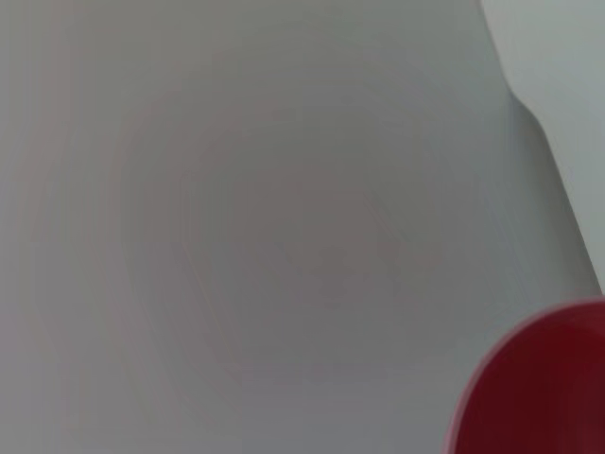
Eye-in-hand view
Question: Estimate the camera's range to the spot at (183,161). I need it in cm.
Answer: 44.4cm

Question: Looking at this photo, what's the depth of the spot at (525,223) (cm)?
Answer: 48.1cm

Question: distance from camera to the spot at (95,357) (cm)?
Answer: 42.4cm

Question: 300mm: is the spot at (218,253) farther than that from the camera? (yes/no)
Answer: Yes

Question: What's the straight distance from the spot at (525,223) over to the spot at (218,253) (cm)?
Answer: 25.3cm

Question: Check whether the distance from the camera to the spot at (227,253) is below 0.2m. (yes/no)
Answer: No

